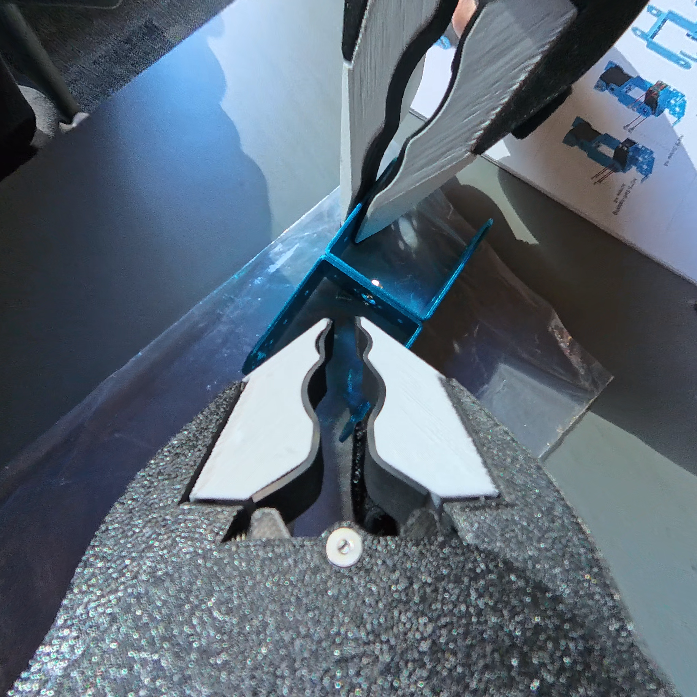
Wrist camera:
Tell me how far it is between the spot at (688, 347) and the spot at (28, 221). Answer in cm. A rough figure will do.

About 36 cm, straight-line.

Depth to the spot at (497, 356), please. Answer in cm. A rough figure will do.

16 cm or so.

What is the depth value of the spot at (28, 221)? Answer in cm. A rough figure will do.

Somewhere near 16 cm.

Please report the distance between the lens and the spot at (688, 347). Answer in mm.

About 170 mm.

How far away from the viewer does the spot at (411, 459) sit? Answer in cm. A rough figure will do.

It's about 7 cm away.

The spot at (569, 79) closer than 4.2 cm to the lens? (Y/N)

N

